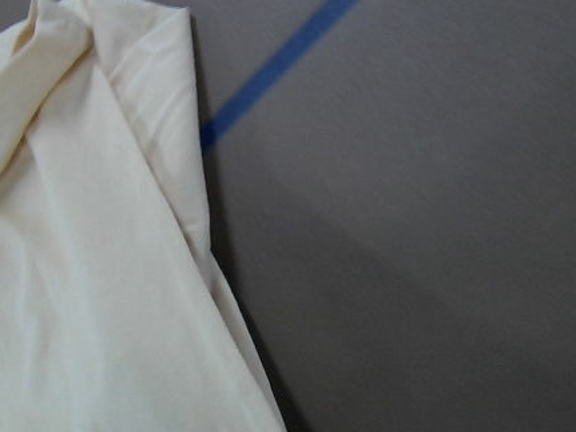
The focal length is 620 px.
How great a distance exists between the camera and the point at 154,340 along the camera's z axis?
225 millimetres

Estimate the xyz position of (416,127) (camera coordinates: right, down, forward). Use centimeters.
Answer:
(4.3, -3.0, 21.2)

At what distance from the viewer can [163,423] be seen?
216 millimetres

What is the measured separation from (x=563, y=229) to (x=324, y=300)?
0.255 ft

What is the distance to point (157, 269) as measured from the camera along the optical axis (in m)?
0.233

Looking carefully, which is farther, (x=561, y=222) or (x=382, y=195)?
(x=382, y=195)

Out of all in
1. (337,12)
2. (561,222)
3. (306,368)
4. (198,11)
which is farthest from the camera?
(198,11)

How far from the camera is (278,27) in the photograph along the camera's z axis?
0.240 meters

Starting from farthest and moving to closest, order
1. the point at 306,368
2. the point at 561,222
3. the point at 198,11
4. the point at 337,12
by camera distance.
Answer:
the point at 198,11
the point at 337,12
the point at 306,368
the point at 561,222

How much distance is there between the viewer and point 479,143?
0.203 meters

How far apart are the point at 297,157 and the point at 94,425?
0.129 metres

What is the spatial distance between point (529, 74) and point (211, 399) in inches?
5.87

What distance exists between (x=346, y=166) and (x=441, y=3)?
2.55 inches

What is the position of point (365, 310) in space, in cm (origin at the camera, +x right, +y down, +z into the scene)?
(2.6, 3.2, 20.7)

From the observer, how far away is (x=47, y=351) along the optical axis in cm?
25.7

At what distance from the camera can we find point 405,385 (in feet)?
0.648

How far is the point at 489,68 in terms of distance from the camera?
20.6 cm

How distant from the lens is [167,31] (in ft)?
0.846

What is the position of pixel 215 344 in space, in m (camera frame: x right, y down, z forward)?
(-0.025, 0.044, 0.213)

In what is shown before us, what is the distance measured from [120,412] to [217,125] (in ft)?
0.377

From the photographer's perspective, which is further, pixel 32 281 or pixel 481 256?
pixel 32 281

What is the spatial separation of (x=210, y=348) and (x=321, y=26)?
0.411 ft
